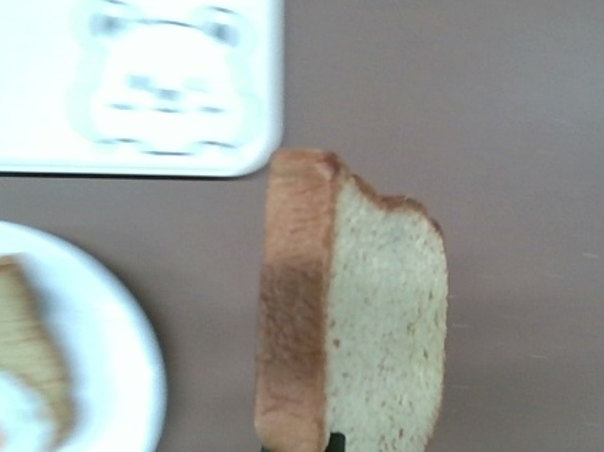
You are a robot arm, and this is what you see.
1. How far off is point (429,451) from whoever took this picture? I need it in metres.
0.427 meters.
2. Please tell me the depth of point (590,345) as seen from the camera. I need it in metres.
0.436 meters.
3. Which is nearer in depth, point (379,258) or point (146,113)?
Point (379,258).
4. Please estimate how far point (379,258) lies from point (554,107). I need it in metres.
0.323 meters.
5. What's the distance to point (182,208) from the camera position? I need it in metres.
0.391 meters.
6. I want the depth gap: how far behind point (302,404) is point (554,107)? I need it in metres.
0.283 meters.
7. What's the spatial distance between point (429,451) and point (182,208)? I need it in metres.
0.269 meters.
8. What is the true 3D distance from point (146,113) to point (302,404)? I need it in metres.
0.292 meters.
